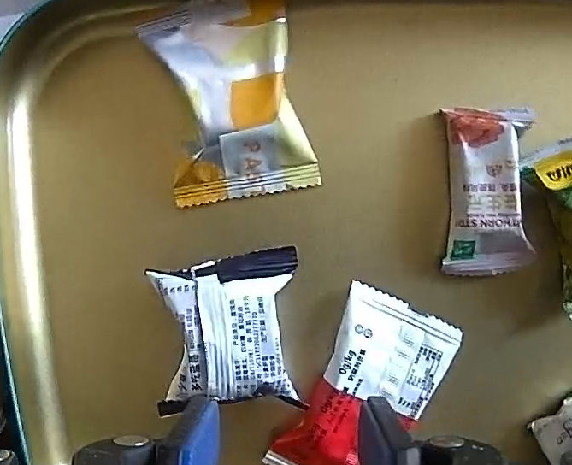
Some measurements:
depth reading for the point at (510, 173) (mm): 217
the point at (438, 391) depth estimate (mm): 236
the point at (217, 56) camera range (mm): 211
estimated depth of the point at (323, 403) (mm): 220
